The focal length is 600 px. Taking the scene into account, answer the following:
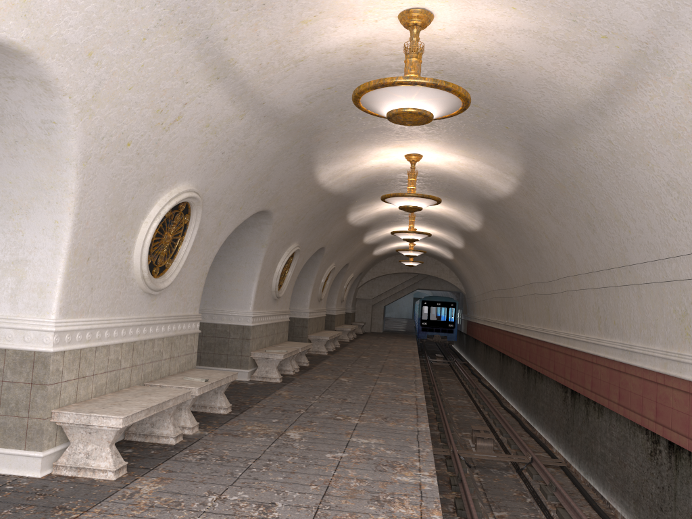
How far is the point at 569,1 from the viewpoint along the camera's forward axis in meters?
4.35

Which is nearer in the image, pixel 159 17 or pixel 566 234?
pixel 159 17

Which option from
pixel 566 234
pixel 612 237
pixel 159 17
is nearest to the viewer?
pixel 159 17

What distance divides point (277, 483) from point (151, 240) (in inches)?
104

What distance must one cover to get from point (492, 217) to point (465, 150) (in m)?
3.87

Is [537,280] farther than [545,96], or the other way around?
[537,280]

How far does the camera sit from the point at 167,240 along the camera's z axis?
6442mm

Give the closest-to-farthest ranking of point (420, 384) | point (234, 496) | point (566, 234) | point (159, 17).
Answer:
point (159, 17) → point (234, 496) → point (566, 234) → point (420, 384)

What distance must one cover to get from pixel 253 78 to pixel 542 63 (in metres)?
2.65

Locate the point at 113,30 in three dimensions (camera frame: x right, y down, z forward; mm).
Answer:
(-1509, -1482, 3883)

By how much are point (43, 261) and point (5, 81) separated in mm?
1511

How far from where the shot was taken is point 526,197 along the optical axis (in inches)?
379

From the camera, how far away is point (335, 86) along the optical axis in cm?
654

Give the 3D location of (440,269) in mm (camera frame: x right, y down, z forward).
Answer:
(4564, 471, 28809)

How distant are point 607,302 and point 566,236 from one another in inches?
51.9

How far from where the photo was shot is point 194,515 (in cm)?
411

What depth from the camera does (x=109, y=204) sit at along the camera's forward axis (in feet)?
16.9

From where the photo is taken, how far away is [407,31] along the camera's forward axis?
5445 mm

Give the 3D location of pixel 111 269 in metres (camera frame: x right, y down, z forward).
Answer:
(-2.17, 0.09, 5.54)

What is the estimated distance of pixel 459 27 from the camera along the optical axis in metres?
5.28

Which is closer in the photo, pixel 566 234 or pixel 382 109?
pixel 382 109

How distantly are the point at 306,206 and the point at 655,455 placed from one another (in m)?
6.72

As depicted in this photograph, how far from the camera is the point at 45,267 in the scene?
481cm
